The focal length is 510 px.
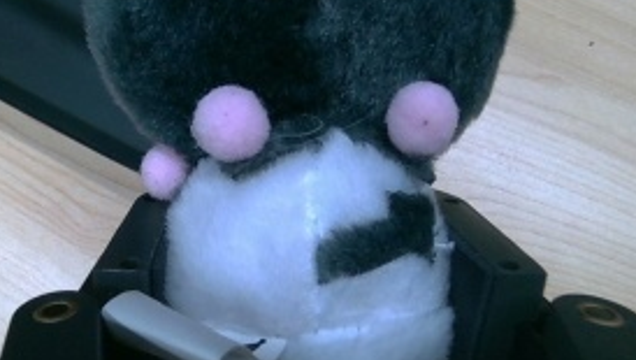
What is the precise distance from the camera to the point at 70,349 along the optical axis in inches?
2.32

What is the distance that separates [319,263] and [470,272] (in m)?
0.026

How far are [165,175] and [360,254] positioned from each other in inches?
1.48

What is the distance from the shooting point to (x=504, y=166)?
0.252 meters

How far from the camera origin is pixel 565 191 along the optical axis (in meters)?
0.252

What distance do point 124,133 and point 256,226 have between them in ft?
0.635

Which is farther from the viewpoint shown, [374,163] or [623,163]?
[623,163]

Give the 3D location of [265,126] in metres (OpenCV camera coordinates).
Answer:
(-0.008, -0.008, 0.076)

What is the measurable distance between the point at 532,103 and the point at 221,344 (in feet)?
0.758

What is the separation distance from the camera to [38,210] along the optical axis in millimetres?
238

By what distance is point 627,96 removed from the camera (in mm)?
261

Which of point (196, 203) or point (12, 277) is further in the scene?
point (12, 277)

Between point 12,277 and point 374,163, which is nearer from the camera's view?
point 374,163

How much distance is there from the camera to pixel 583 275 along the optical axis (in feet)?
0.807

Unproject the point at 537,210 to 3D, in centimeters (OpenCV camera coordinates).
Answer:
(10.1, 1.5, 25.0)

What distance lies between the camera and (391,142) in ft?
0.266

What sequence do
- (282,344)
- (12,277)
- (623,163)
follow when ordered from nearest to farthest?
(282,344) < (12,277) < (623,163)

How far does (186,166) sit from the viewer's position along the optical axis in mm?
87

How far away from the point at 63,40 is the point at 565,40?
250 mm

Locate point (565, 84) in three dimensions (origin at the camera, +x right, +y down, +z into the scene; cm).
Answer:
(11.7, -4.5, 26.0)

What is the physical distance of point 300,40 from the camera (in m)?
0.074

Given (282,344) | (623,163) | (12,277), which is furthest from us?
(623,163)
